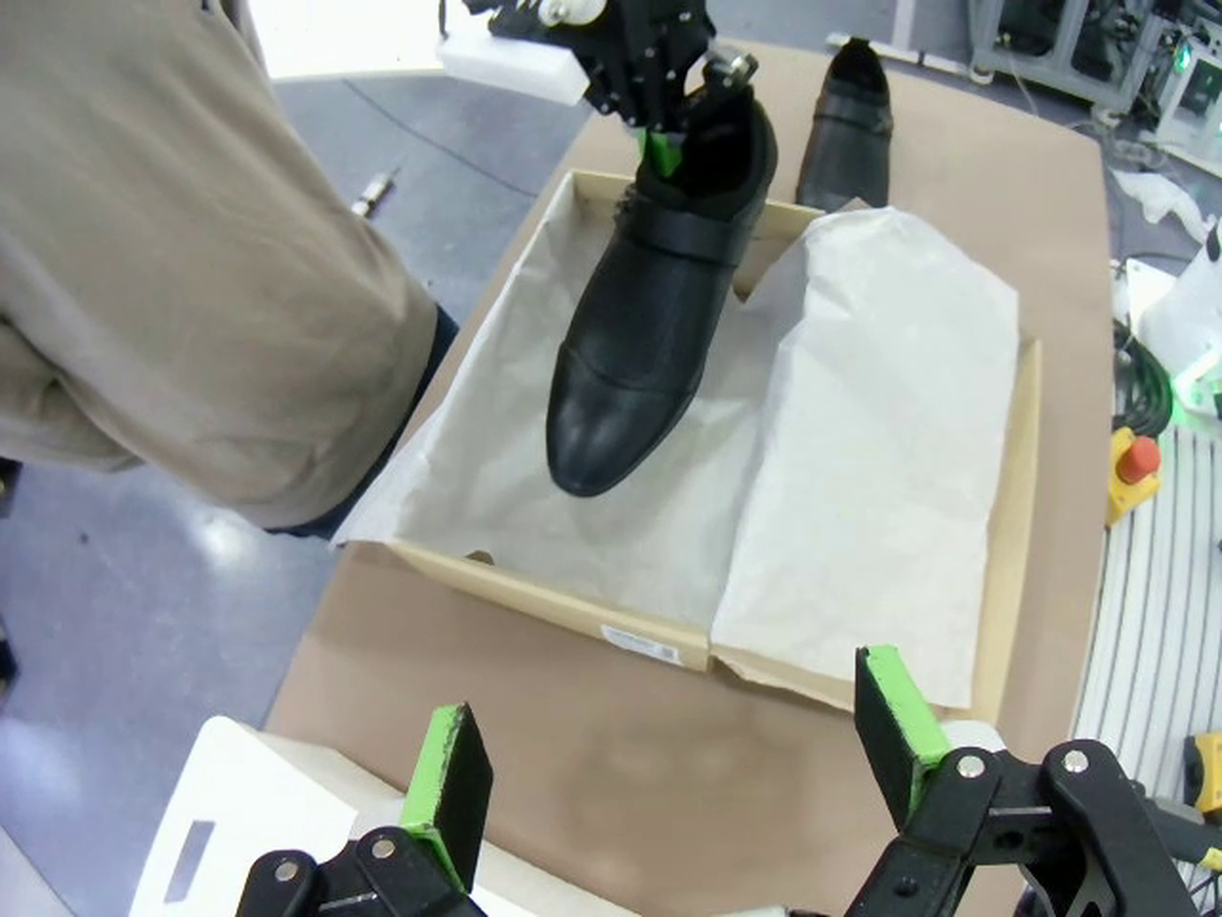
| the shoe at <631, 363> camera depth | 375 millimetres |
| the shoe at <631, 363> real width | 76 millimetres |
